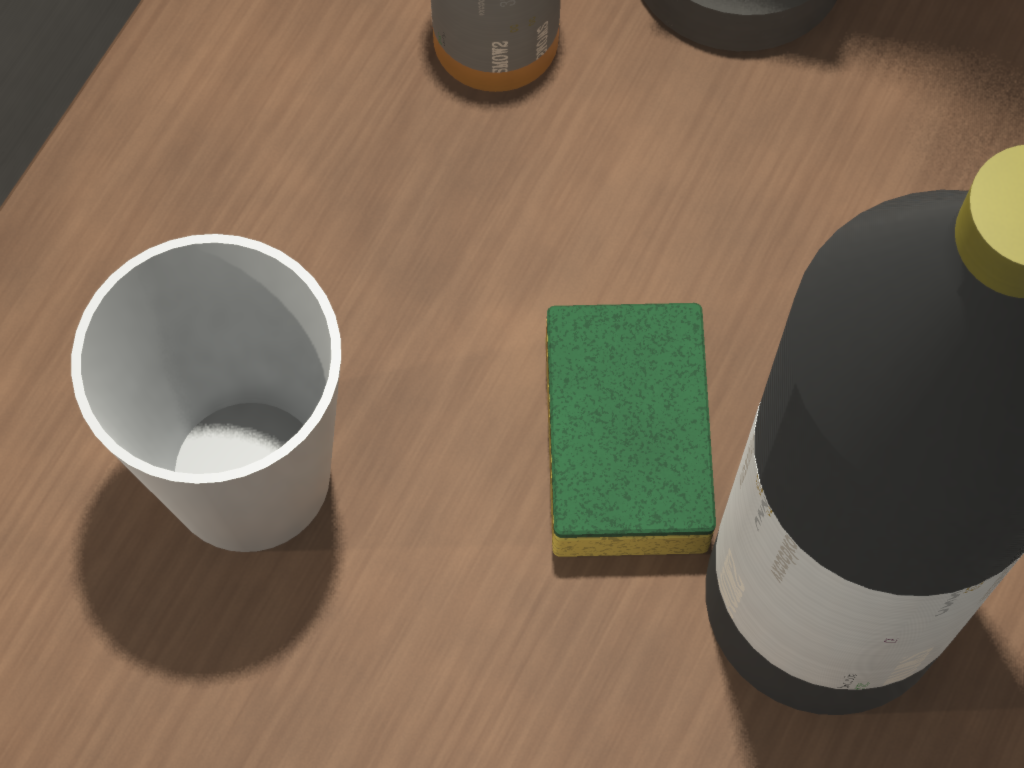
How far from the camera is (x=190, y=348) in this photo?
705 mm

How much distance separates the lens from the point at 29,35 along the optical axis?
116.2cm

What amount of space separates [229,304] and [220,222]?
0.338ft

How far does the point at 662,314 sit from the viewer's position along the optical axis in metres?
0.74

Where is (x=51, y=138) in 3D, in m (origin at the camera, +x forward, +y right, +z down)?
(0.795, -0.181, -0.096)

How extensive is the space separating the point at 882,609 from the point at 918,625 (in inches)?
0.89

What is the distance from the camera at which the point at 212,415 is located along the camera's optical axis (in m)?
0.75

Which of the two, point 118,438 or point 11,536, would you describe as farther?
point 11,536

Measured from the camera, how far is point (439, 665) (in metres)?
0.72

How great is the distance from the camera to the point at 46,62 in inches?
47.12

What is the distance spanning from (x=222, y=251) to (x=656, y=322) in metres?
0.17

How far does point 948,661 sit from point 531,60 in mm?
278

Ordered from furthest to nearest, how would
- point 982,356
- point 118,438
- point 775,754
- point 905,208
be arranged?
point 775,754 > point 118,438 > point 905,208 > point 982,356

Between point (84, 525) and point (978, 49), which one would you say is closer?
point (84, 525)

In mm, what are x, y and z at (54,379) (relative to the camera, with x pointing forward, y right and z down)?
(758, -171, -2)

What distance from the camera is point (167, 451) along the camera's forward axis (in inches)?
28.75

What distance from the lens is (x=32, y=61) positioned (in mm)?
1180
